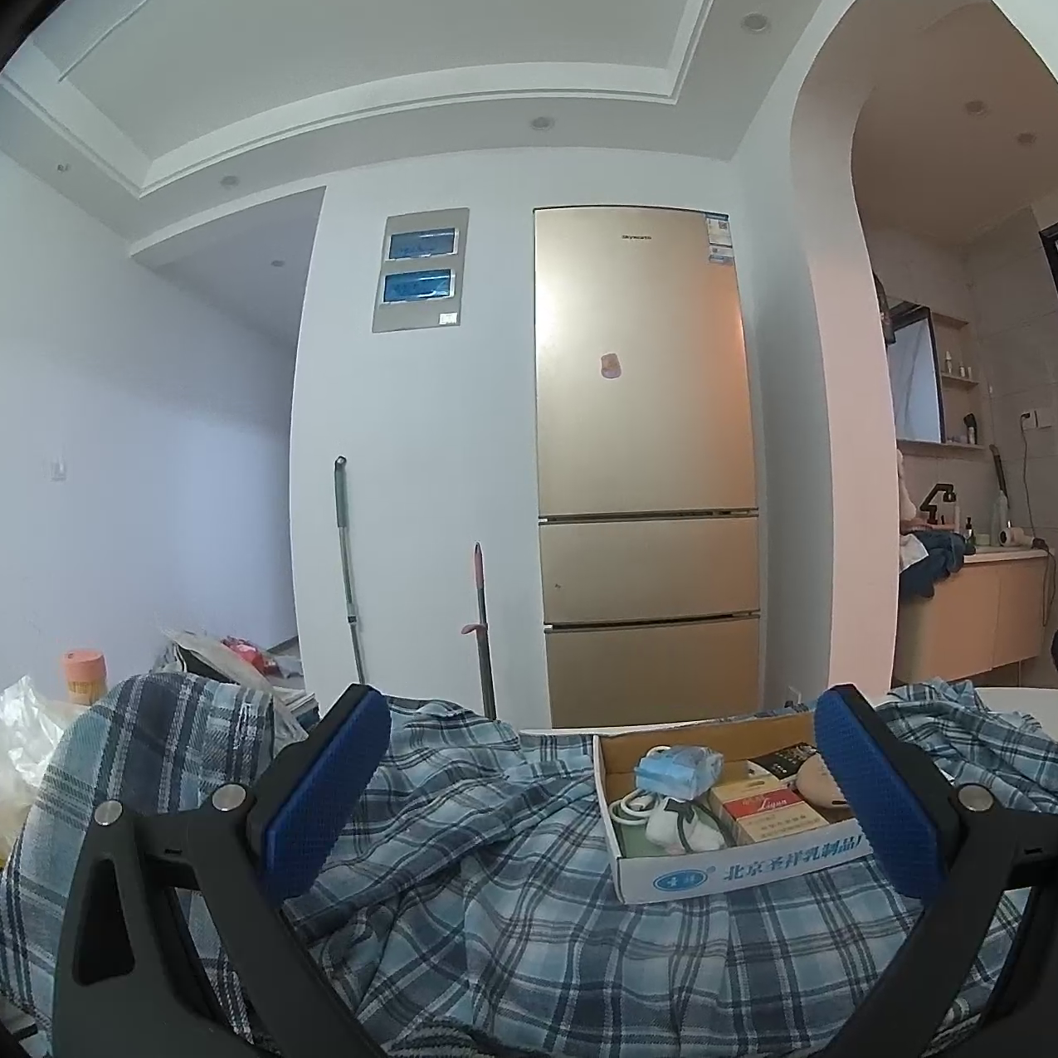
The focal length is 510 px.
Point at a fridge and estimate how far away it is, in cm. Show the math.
Location: (643, 404)
Endpoints: (538, 468), (754, 462)
Size in pixels = sqrt((754 - 538)^2 + (468 - 462)^2) = 216 px
True size: about 51.7 cm
Depth = focal length * true size / size in pixels = 510 * 51.7 / 216 = 122.1 cm
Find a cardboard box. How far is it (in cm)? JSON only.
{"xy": [643, 880], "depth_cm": 24.5}
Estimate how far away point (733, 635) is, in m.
1.196
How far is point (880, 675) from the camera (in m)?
1.337
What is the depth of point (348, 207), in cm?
155.2
